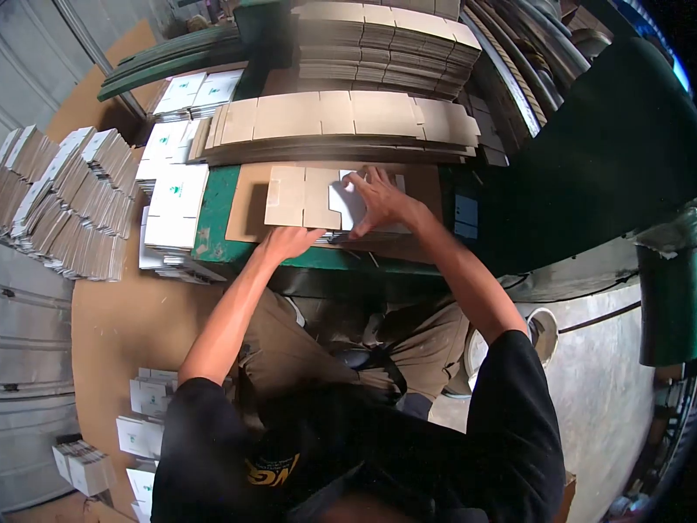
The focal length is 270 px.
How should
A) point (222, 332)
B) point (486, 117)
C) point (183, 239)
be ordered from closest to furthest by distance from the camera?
point (222, 332) < point (183, 239) < point (486, 117)

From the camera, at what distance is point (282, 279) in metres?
1.12

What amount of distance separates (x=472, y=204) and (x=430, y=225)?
29.7 centimetres

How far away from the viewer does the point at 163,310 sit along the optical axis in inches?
40.66

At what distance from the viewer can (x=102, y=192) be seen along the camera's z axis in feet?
2.95

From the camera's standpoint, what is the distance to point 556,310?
1.32m

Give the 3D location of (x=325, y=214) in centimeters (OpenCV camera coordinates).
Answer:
(-4.5, -9.1, 51.8)

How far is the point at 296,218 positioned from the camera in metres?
0.50

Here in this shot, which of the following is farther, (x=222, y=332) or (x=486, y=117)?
(x=486, y=117)

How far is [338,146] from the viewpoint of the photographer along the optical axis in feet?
1.84

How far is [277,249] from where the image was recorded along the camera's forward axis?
1.547 feet

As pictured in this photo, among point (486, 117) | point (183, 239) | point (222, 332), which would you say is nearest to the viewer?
point (222, 332)

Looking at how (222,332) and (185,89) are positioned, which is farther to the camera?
(185,89)

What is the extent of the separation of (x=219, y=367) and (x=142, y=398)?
832mm

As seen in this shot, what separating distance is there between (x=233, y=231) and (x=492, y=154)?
2.287 feet

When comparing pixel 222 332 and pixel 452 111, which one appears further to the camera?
pixel 452 111

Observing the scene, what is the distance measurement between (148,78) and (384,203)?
1.28 meters

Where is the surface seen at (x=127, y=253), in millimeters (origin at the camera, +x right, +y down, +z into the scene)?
(-1195, -42, 1086)

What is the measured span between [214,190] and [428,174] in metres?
0.55

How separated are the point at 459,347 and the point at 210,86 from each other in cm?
115.3

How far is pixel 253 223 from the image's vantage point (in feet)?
1.92

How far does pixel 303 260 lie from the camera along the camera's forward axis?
1.864ft

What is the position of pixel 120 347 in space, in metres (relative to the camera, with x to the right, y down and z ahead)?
(-1.171, 0.463, 0.961)
